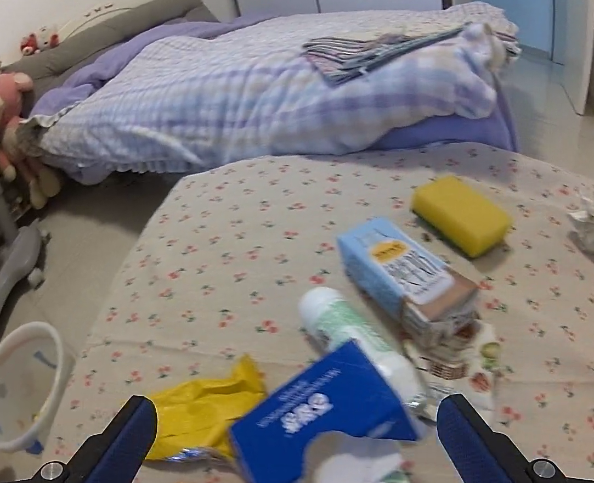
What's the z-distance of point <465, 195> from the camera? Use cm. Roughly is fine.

It's about 30 cm away.

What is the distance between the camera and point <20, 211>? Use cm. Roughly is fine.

Around 130 cm.

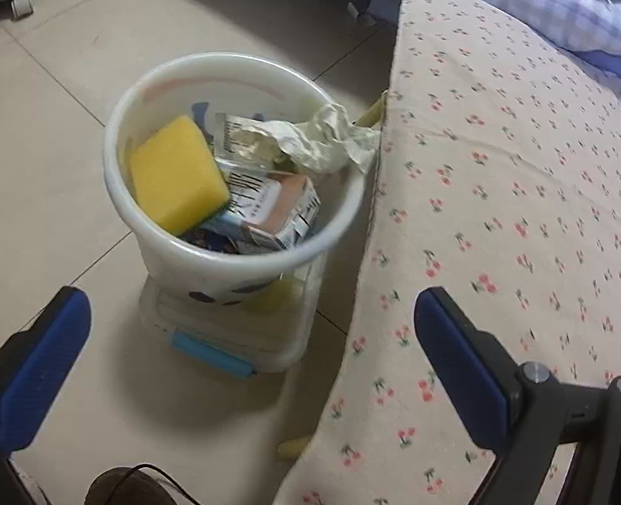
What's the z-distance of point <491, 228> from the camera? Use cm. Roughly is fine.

It's about 26 cm away.

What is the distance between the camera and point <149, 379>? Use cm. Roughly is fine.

Around 45 cm.

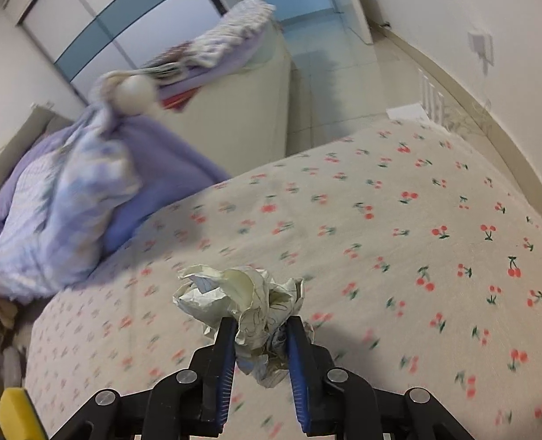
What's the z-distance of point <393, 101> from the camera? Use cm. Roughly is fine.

It's about 89 cm away.

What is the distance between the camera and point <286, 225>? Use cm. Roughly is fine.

Around 24 cm.

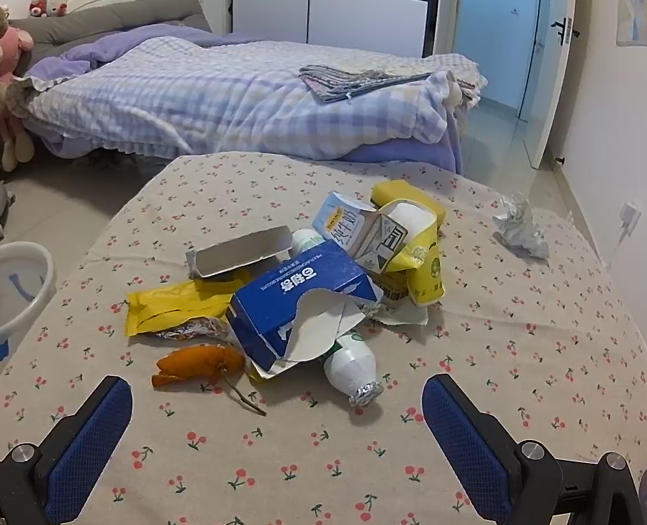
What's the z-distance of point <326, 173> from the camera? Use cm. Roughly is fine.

It's about 53 cm away.

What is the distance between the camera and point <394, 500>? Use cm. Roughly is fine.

Around 18 cm.

